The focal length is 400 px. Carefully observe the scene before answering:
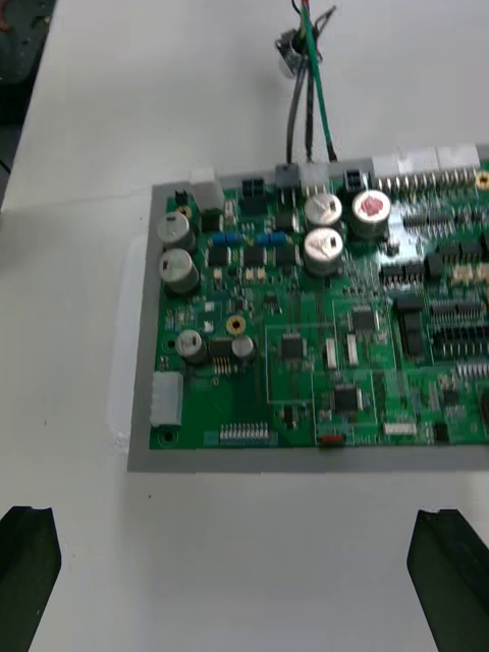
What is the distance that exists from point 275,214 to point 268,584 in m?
0.249

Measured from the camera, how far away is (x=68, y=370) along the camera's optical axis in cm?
36.1

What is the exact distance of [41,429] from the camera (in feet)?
1.132

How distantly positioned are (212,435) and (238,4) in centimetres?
58.1

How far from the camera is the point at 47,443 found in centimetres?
33.9

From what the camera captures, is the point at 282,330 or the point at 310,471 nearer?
the point at 310,471

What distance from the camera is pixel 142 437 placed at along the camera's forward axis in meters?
0.187

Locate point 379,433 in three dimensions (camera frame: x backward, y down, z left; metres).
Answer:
(-0.170, 0.045, -0.060)

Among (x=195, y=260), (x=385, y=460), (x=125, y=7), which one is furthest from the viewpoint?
(x=125, y=7)

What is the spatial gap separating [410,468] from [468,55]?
1.502 ft

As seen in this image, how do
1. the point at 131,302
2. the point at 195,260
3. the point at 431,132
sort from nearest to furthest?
the point at 195,260 → the point at 131,302 → the point at 431,132

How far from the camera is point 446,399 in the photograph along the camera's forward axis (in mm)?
169

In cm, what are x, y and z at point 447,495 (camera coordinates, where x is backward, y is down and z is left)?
(-27.9, 11.8, -14.7)

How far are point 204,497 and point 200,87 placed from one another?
44.9 centimetres

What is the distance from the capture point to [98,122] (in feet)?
1.584

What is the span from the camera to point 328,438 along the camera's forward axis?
0.168 m

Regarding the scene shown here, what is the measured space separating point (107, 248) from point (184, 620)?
1.077 feet

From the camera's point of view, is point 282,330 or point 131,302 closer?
point 282,330

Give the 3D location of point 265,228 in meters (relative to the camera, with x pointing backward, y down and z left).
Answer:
(-0.212, -0.052, -0.014)

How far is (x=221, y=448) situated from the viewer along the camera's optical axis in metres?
0.180

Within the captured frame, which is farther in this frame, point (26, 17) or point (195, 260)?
point (26, 17)

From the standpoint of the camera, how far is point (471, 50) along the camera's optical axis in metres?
0.417

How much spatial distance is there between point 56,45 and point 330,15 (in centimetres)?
38.1
